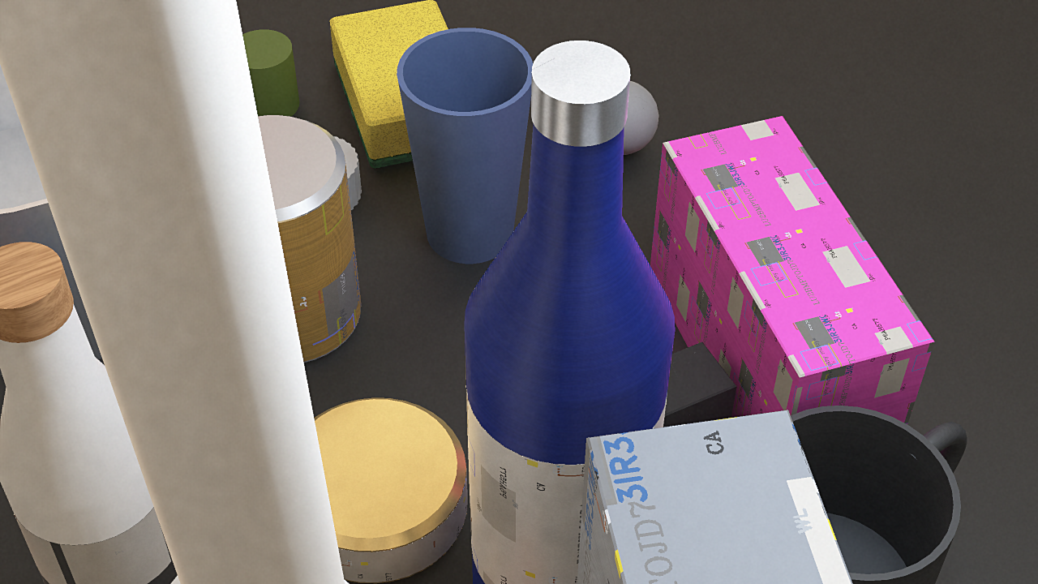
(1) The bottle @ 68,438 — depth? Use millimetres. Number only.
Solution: 529
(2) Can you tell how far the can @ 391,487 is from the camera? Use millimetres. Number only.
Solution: 674
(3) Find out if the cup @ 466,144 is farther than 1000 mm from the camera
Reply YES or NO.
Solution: NO
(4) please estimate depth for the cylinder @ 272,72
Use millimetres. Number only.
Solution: 863
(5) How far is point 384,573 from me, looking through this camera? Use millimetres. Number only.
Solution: 671
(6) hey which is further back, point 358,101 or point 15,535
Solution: point 358,101
